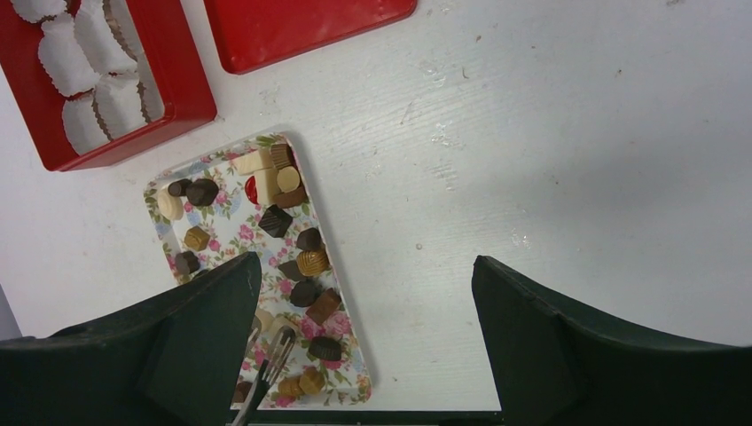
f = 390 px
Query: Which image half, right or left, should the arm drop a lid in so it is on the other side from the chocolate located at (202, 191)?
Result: right
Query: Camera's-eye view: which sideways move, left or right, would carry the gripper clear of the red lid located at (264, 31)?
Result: right
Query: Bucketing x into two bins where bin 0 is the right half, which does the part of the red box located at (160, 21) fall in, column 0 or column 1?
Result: column 1
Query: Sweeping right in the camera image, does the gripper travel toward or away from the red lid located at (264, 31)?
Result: away from
